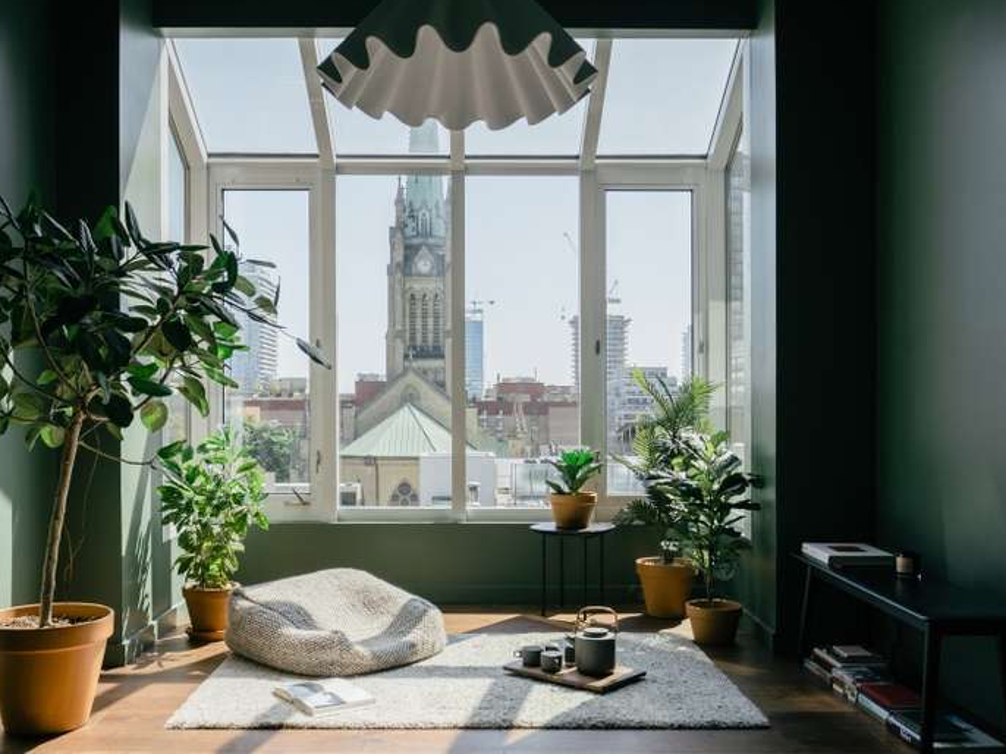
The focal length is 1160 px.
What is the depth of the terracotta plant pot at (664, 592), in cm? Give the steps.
Edges: (659, 556), (659, 619)
Real span ~ 28.9 cm
Span in pixels = 619 - 556 = 63 px
Distance = focal length * real span / span in pixels = 1160 * 28.9 / 63 = 532.1 cm
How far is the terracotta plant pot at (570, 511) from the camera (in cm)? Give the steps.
Edges: (549, 502), (597, 502)
Real span ~ 22.1 cm
Span in pixels = 597 - 549 = 48 px
Distance = focal length * real span / span in pixels = 1160 * 22.1 / 48 = 534.1 cm
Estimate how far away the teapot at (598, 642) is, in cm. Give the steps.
Edges: (597, 605), (594, 678)
Real span ~ 25.7 cm
Span in pixels = sqrt((597 - 594)**2 + (678 - 605)**2) = 73 px
Distance = focal length * real span / span in pixels = 1160 * 25.7 / 73 = 408.4 cm
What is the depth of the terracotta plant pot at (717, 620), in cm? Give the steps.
Edges: (686, 613), (743, 613)
Real span ~ 23.7 cm
Span in pixels = 743 - 686 = 57 px
Distance = focal length * real span / span in pixels = 1160 * 23.7 / 57 = 482.3 cm
